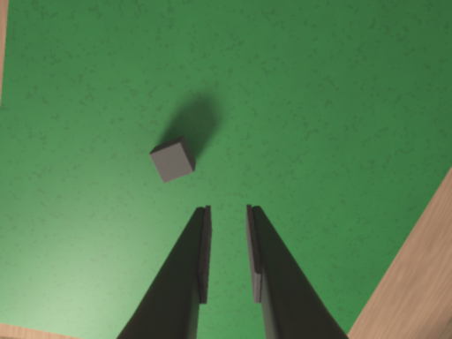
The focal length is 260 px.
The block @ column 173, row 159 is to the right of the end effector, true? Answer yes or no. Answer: No
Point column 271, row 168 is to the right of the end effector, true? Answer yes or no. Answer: Yes
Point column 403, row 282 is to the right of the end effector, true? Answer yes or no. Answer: Yes
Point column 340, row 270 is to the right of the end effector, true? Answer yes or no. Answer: Yes
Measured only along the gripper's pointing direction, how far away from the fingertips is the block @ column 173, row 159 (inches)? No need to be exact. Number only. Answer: 4
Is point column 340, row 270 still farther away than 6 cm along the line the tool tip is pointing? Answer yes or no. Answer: Yes
